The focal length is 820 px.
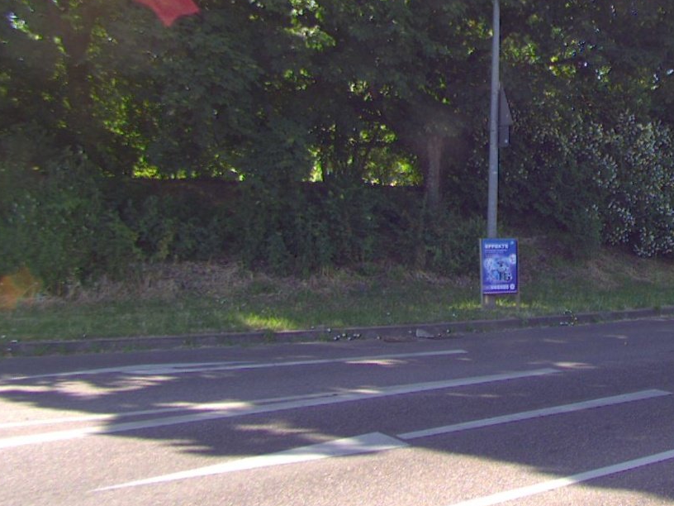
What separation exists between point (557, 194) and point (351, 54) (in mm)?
7044

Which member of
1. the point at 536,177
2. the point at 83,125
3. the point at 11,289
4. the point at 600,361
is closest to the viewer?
the point at 600,361

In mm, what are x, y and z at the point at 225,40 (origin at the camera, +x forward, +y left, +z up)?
(12359, 1561, 2966)

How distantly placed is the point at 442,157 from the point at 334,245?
18.1 ft

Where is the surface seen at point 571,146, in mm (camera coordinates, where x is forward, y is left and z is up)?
(19206, -5641, 2471)

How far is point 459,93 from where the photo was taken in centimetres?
1448

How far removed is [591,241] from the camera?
58.9 feet

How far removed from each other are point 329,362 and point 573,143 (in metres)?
13.8

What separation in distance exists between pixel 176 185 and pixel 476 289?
6.36 m

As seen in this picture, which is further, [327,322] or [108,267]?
[108,267]

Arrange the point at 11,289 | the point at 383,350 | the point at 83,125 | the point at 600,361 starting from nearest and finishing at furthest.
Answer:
1. the point at 600,361
2. the point at 383,350
3. the point at 11,289
4. the point at 83,125

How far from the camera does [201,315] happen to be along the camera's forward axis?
1208cm

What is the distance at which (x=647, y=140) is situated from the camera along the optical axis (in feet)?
68.3

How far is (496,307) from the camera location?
13199 mm

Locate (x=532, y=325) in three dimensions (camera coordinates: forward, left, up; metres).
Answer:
(12.62, -3.05, -1.10)

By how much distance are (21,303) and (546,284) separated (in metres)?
9.12

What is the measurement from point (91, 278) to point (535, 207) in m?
10.4

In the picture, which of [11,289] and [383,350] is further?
[11,289]

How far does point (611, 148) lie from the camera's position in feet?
73.2

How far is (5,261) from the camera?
13.0 metres

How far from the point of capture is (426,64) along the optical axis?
1422 cm

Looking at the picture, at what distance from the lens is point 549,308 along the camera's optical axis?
13120 mm
